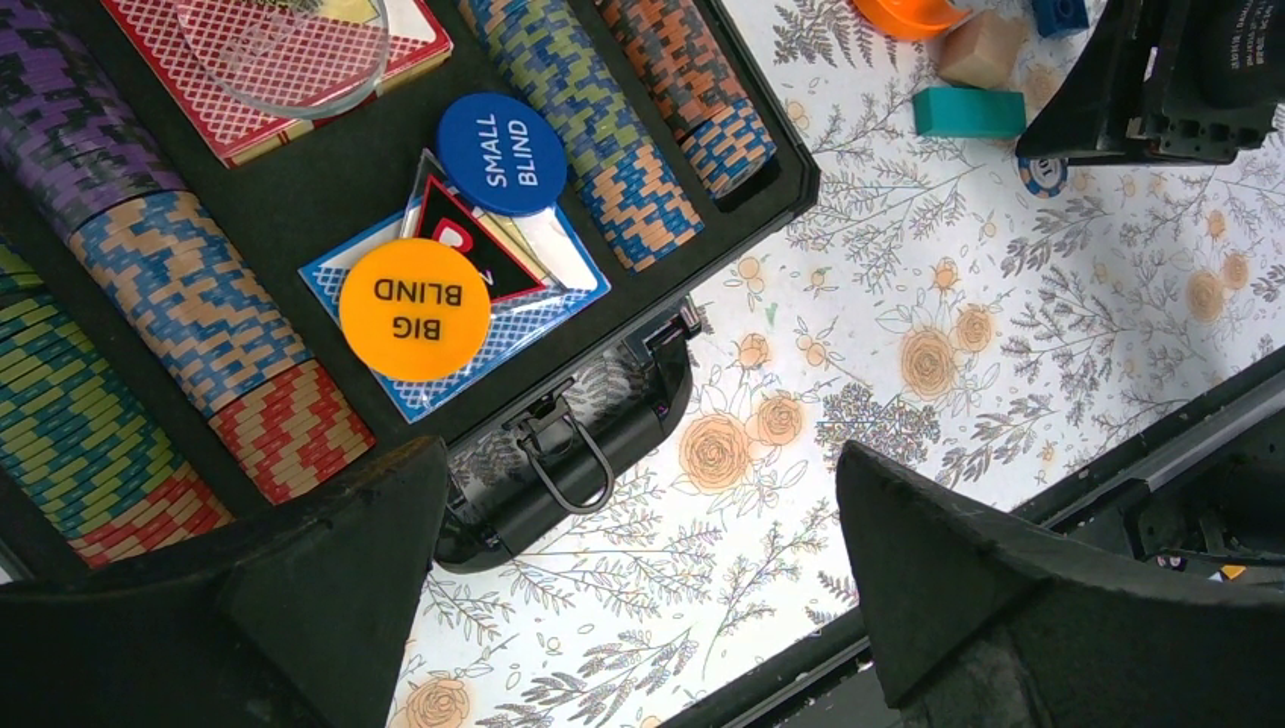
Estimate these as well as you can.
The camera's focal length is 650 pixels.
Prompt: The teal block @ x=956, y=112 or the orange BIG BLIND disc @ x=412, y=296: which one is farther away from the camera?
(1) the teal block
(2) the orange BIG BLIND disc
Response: 1

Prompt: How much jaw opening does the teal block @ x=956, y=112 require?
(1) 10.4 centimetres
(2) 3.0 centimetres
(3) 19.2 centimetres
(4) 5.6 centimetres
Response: 2

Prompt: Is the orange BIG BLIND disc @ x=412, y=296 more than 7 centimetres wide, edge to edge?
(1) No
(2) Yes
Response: 1

